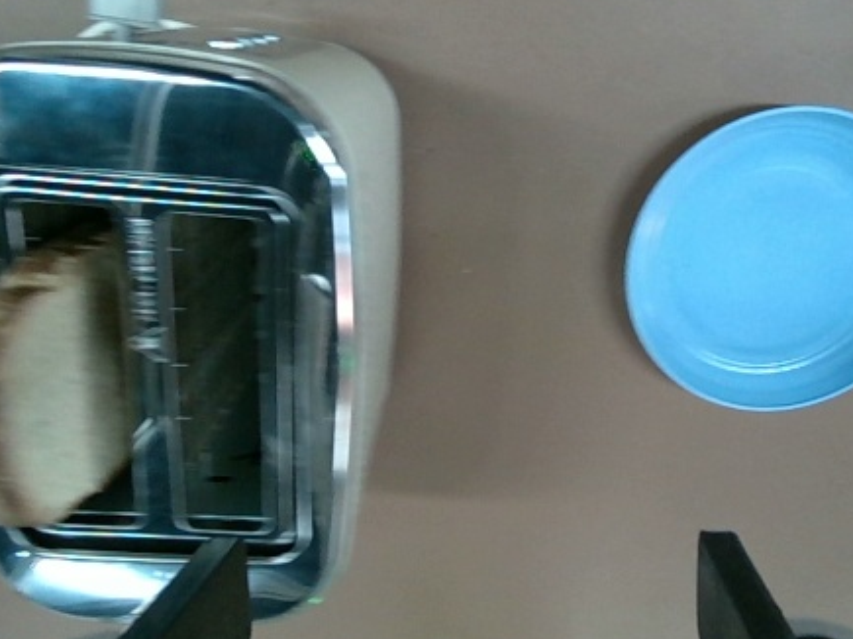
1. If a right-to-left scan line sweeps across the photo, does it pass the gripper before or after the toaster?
Before.
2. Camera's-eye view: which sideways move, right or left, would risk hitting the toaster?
Left.
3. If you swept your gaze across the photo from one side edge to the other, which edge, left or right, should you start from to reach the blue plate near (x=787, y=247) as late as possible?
Left.
